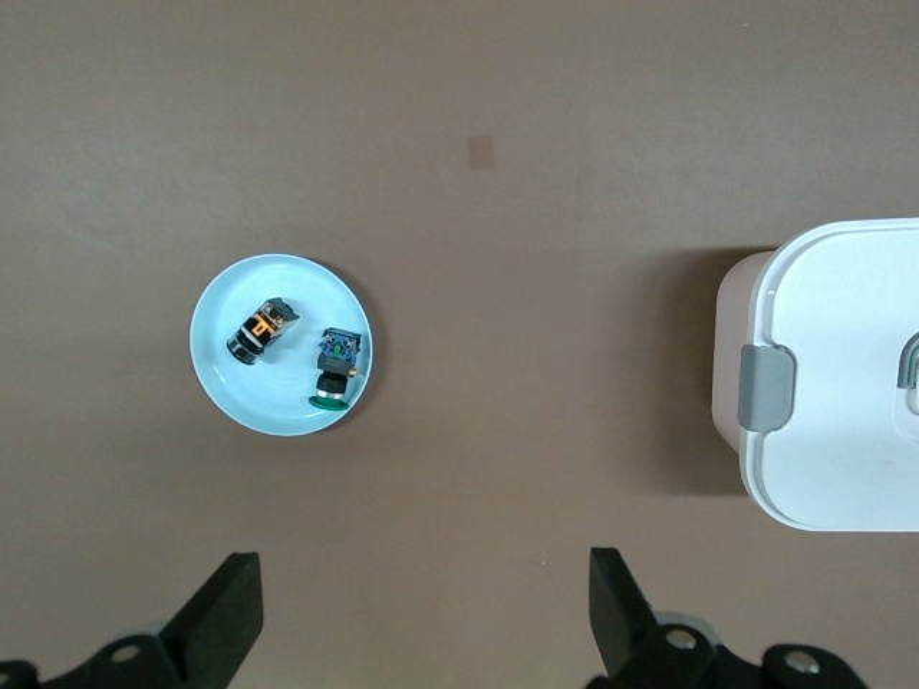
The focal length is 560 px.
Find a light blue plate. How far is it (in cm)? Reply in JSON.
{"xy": [263, 395], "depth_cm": 57.8}
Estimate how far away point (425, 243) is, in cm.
54.8
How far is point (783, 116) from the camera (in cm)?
51.6
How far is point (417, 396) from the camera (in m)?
0.58
